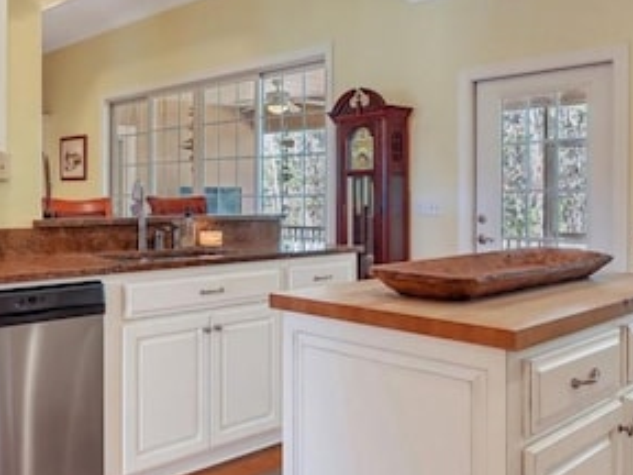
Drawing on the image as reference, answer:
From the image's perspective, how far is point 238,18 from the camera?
217 inches

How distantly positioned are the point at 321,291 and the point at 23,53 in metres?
1.84

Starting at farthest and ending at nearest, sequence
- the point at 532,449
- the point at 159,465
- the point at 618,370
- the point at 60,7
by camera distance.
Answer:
the point at 60,7
the point at 159,465
the point at 618,370
the point at 532,449

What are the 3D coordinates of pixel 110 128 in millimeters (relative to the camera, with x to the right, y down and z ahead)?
(-2191, -1157, 6755)

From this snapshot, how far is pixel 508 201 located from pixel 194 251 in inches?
88.7

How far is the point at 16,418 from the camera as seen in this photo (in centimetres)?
211

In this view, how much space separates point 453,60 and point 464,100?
0.92ft

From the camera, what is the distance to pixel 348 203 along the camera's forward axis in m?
4.77

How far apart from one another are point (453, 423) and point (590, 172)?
3.15 meters

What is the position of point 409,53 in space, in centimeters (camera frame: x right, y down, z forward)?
(62, -128, 473)

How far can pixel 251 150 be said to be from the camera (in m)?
5.64

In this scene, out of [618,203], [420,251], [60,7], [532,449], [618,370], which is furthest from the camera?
[60,7]

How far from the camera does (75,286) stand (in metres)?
2.25

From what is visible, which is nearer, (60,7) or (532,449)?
(532,449)

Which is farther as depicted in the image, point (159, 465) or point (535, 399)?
point (159, 465)

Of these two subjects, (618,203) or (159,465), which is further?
(618,203)

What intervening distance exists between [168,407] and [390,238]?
2.44m

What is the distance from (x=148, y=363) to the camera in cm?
250

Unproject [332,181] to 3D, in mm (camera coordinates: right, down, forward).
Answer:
(94, -422, 5014)

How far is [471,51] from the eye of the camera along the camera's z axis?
14.7 ft

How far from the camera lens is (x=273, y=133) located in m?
5.48

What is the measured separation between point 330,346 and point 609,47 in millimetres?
3144

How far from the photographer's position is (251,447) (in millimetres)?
2985
